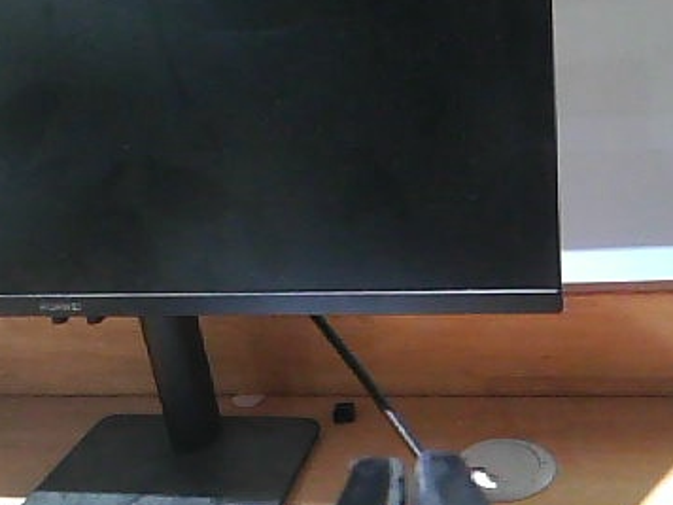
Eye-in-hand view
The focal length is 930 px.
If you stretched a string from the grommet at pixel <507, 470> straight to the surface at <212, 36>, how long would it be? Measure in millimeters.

328 millimeters

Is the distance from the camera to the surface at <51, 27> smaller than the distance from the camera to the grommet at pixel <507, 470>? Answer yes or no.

Yes

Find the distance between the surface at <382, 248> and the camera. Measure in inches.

18.2 inches

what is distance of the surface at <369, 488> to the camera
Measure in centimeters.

10.5 centimeters

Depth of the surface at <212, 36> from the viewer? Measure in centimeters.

44.8 centimeters

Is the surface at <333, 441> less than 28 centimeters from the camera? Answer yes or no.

No

